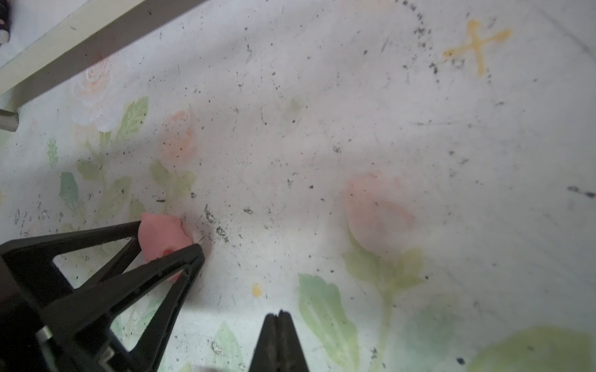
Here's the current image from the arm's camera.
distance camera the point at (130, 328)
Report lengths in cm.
Somewhere near 19.0cm.
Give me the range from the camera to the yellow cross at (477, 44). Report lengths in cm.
Looks like 12.5cm.
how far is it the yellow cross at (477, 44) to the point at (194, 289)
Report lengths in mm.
They're about 219mm apart.
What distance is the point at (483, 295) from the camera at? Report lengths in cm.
The depth is 11.5cm.
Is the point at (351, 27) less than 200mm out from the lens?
yes
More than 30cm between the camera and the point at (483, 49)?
no
